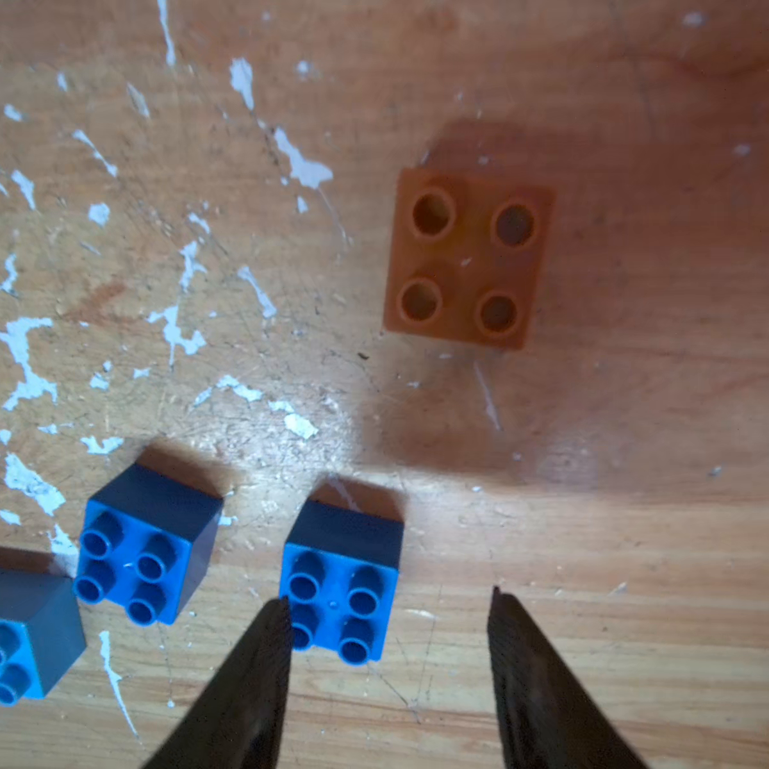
Input: Along the line the hand is pointing, how far ahead of the fingertips does the brown brick lie, in centimeters? Leave out the unit.
Output: 2.7
Input: Would the tool's pointing direction hit within 3.7 centimeters of the brown brick?
Output: No.
